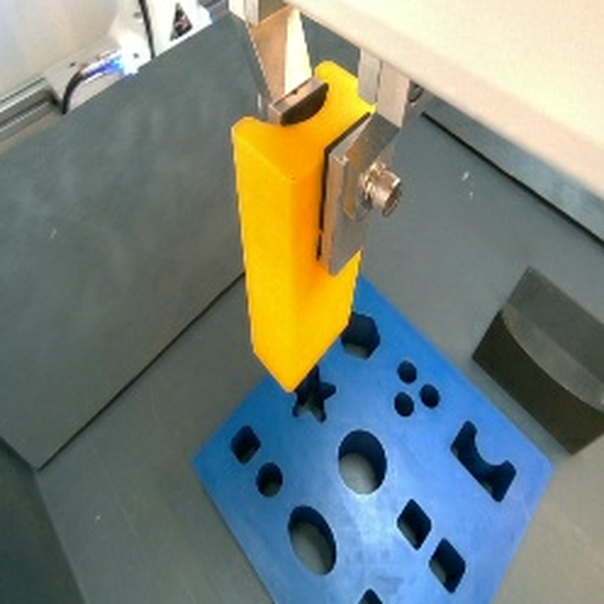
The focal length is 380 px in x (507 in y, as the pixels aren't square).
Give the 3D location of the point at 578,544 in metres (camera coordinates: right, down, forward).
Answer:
(0.256, 0.169, 0.357)

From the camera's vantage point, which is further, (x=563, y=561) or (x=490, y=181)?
(x=490, y=181)

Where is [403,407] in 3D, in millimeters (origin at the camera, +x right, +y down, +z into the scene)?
(100, 79, 378)

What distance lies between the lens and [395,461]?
1.113 feet

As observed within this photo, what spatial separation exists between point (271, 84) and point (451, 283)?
411mm

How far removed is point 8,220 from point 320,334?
0.340m

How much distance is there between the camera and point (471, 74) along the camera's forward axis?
0.215 feet

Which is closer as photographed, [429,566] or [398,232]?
[429,566]

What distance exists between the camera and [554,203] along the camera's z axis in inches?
21.06

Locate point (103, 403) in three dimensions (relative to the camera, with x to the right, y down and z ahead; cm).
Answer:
(-21.5, 8.2, 40.4)

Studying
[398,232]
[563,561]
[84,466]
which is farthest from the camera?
[398,232]

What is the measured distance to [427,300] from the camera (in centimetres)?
47.3

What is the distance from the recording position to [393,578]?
0.983 feet

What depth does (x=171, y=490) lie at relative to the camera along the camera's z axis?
374 mm

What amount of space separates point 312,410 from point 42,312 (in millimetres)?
278

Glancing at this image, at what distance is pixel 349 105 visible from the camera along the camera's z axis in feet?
0.453

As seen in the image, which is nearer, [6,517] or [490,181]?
[6,517]

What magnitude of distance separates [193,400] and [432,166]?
422 mm

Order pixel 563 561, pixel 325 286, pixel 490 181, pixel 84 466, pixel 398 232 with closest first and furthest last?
pixel 325 286
pixel 563 561
pixel 84 466
pixel 398 232
pixel 490 181

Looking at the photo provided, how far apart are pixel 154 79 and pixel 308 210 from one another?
408mm

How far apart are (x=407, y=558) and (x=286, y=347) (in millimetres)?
216

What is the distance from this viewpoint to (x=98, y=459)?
0.387 m

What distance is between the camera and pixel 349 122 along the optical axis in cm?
13.3
